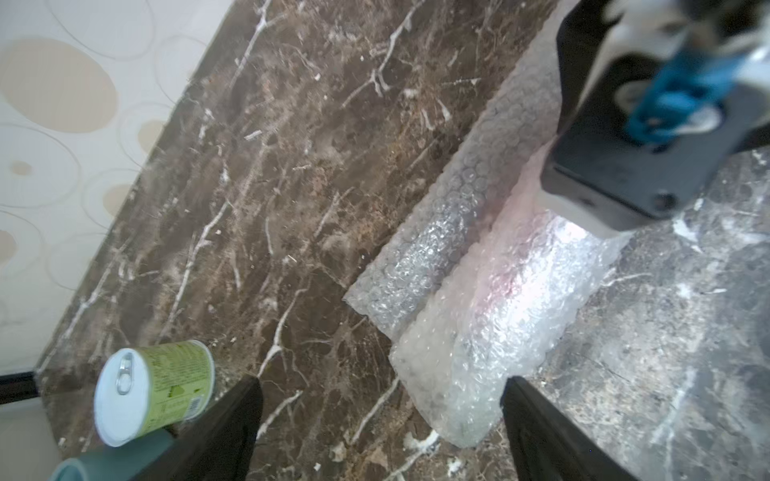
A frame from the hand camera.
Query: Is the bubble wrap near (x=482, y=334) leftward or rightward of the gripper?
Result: right
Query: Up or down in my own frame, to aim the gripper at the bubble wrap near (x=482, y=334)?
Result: You'd move down.
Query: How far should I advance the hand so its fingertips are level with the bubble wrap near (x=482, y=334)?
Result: 46 mm from the fingertips.
